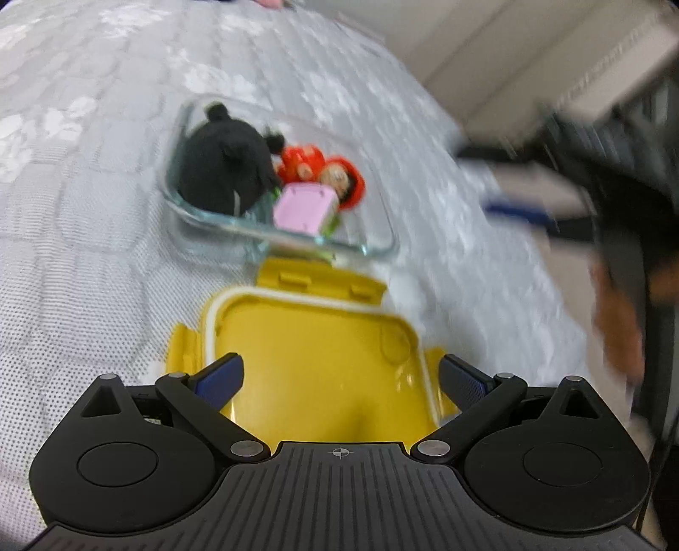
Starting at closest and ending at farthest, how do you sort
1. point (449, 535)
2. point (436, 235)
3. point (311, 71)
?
point (449, 535)
point (436, 235)
point (311, 71)

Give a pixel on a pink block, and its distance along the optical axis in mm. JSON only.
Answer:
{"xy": [302, 210], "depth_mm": 231}

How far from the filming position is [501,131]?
1487 mm

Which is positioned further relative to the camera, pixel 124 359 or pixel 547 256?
pixel 547 256

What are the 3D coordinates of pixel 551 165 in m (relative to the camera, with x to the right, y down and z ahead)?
(0.106, -0.057, 0.126)

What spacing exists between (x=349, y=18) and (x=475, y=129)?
1.000m

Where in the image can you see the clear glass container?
(374,248)

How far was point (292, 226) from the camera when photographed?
0.223 meters

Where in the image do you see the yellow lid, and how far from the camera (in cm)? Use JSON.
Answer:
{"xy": [314, 339], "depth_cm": 21.9}

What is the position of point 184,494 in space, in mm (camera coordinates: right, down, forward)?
(-29, 39, 43)

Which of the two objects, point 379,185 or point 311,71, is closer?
point 379,185

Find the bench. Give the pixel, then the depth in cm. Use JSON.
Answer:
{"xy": [106, 221], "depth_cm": 17.0}

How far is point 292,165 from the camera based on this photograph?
25.2 cm

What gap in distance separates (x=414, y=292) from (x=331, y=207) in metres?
0.136

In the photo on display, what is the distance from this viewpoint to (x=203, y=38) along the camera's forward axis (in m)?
0.367

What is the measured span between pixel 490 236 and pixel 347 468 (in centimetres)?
57.2

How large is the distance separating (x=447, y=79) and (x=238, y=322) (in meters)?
1.748

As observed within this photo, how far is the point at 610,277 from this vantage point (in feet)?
0.413

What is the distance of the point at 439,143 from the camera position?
671mm

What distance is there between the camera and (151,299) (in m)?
0.170

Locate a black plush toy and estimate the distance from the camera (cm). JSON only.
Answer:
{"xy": [225, 170], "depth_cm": 18.2}

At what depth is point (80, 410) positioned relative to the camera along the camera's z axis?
6.2 cm
